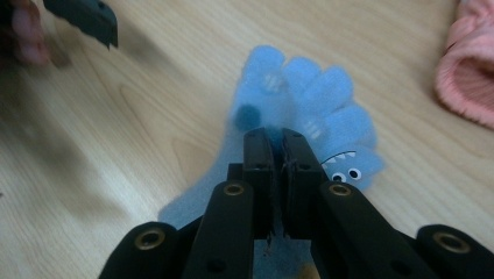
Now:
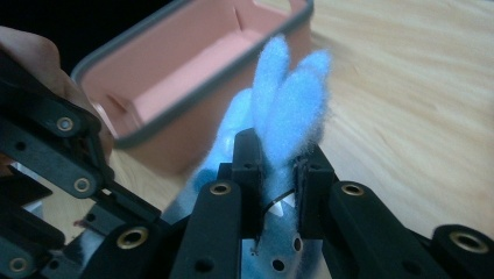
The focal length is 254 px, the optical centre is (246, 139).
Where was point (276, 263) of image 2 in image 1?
moved
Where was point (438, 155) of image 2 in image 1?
out of view
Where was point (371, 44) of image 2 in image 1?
out of view
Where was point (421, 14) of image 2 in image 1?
out of view
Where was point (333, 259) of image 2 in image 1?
on the gripper
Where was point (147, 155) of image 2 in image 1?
out of view
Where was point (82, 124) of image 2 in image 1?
moved
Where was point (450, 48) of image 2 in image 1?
out of view
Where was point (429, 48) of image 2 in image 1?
out of view
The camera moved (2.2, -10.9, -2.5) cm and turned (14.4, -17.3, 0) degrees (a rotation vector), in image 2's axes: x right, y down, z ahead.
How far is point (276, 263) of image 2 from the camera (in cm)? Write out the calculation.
In image 1: it moved, so can't triangulate
Estimated depth ≈ 8.1 cm
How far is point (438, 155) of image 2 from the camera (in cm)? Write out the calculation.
In image 1: out of view, so can't triangulate
Estimated depth ≈ 22.4 cm
